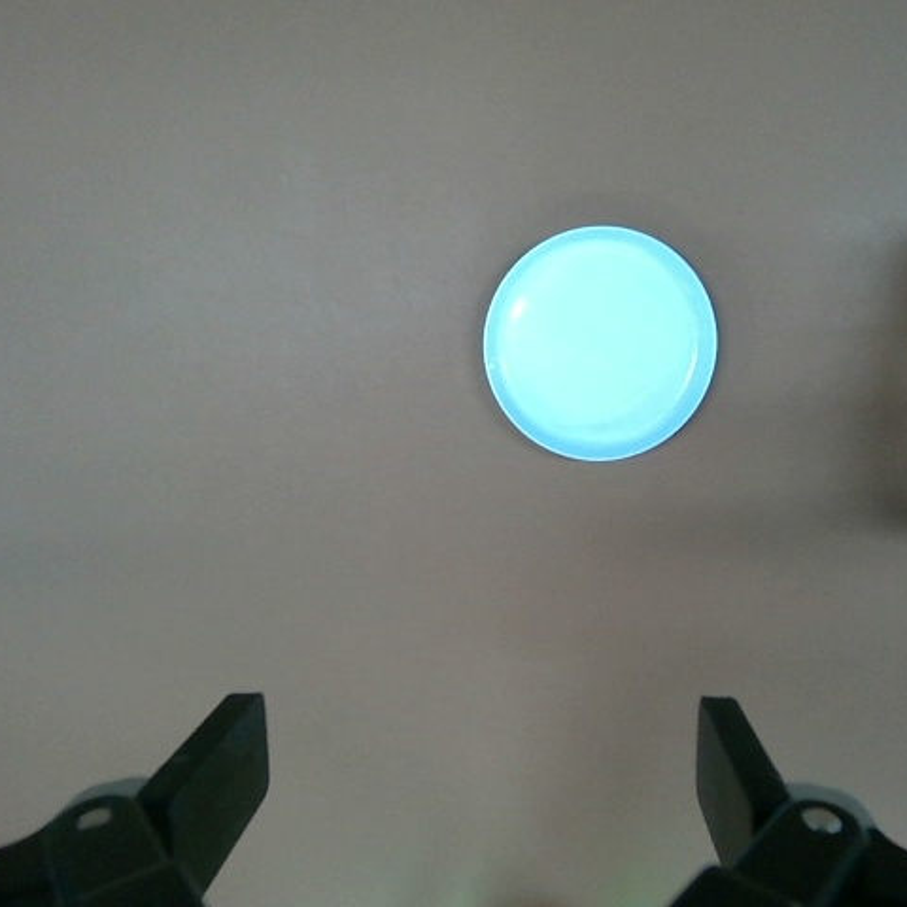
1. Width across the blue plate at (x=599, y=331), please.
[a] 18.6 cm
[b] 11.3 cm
[a] 18.6 cm
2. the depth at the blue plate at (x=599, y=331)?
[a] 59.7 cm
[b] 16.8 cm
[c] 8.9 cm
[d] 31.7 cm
[a] 59.7 cm
